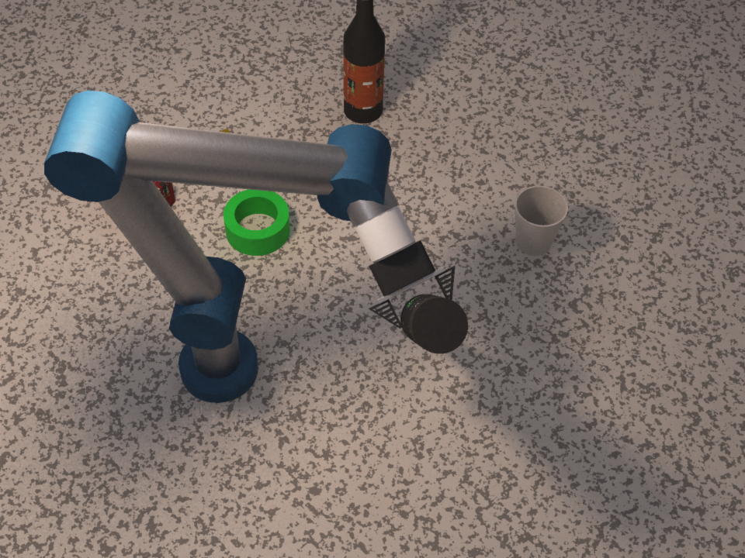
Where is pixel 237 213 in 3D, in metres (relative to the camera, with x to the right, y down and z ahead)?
(-0.239, -0.117, 2.071)

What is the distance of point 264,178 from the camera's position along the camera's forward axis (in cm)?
159.4

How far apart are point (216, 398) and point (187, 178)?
455mm

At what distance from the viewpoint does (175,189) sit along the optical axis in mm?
2138

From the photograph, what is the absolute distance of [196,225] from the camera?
6.854 feet

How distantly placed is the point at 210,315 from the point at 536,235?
615 mm

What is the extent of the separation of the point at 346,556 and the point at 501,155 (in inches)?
33.41

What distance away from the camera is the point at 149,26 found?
7.842 ft

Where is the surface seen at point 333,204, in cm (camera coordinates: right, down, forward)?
(-5.7, -10.7, 168.7)

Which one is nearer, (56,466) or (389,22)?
(56,466)

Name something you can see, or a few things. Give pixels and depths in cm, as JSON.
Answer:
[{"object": "bottle", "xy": [434, 323], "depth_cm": 156.3}, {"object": "cup", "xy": [538, 212], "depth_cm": 206.8}]

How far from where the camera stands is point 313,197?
2133 millimetres

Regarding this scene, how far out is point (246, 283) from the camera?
201.7cm

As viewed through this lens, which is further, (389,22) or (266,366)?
(389,22)

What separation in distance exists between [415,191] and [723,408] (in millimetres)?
665

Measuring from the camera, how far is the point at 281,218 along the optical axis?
80.33 inches

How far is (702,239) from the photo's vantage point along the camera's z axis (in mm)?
2092

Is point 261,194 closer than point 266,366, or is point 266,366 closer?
point 266,366
